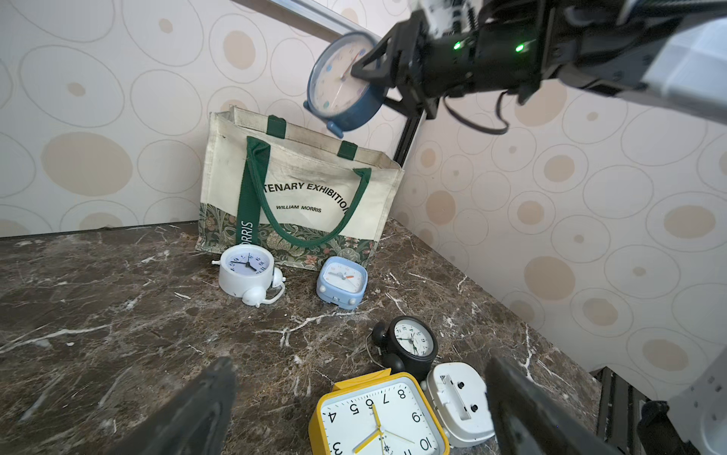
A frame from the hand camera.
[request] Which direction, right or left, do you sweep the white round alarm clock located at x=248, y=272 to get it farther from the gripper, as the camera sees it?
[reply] left
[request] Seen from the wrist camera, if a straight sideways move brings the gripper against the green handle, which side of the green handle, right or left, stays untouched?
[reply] left
